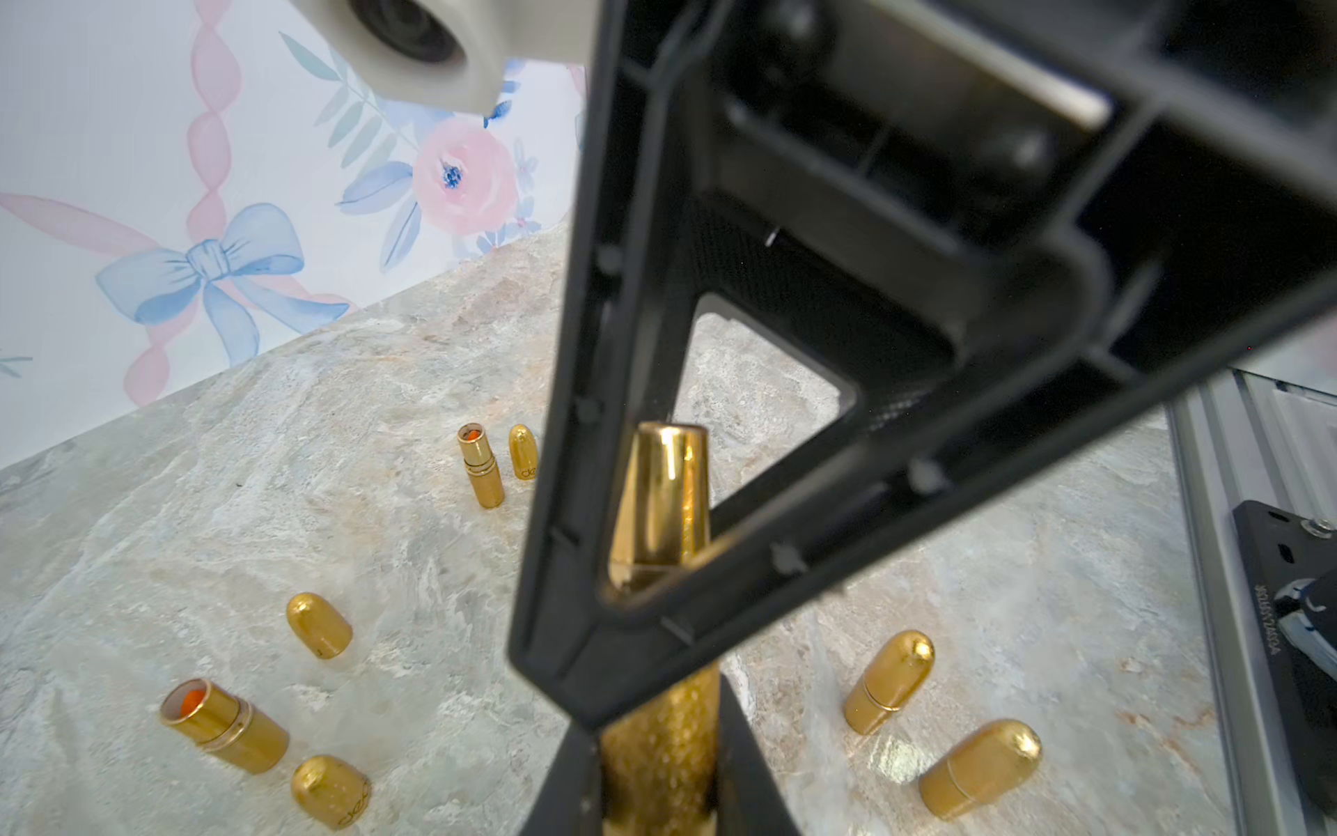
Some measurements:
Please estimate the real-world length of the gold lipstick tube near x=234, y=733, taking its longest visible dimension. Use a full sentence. The overall length of the gold lipstick tube near x=234, y=733 works out to 58 mm.
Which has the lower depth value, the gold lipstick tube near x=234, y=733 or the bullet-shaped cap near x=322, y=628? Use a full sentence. Of the gold lipstick tube near x=234, y=733 and the bullet-shaped cap near x=322, y=628, the lower depth value goes to the gold lipstick tube.
